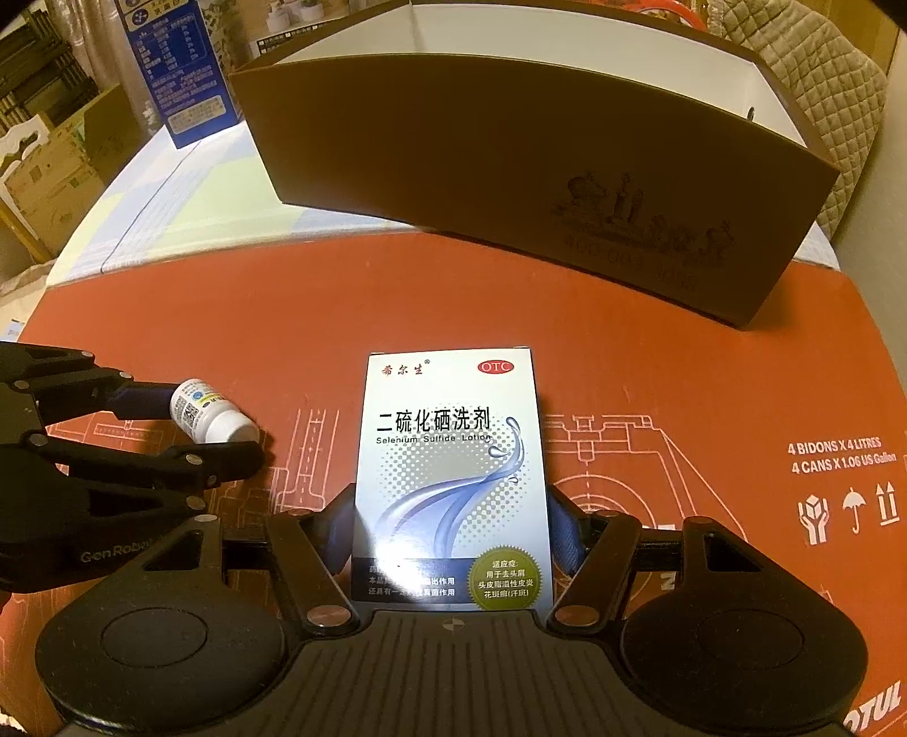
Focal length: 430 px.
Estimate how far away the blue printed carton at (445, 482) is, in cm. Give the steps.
True size: about 5.7 cm
Edge pixels: (356, 482), (544, 482)
Apparent size = 544 - 356 = 188 px
Distance from the camera = focal length * true size / apparent size = 430 * 5.7 / 188 = 13.0 cm
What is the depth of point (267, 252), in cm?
26.7
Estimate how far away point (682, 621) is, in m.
0.051
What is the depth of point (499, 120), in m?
0.169
